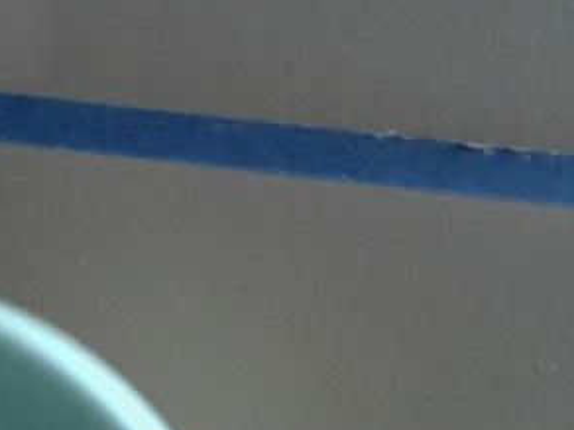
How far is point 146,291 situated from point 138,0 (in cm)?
5.6

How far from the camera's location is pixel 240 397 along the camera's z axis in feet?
0.580

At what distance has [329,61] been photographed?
0.575 feet

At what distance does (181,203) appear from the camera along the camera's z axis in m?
0.174

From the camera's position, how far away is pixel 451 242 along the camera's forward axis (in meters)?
0.178

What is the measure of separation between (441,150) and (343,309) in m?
0.036

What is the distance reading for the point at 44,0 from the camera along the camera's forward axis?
0.560 feet

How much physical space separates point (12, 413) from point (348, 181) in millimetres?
78

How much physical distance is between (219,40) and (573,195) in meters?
0.073

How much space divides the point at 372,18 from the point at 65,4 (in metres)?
0.059

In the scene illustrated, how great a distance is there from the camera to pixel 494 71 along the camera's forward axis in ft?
0.582

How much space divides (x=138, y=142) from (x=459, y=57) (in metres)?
0.063

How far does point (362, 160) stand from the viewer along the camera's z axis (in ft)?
0.579

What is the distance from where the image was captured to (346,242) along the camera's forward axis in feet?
0.580

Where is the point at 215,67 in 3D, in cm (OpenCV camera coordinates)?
(-1.4, -2.8, 17.4)

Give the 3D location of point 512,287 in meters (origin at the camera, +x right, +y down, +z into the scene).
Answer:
(0.042, 0.014, 0.179)

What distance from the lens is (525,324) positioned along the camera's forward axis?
180 millimetres

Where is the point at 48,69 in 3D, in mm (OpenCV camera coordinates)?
(-46, -28, 171)
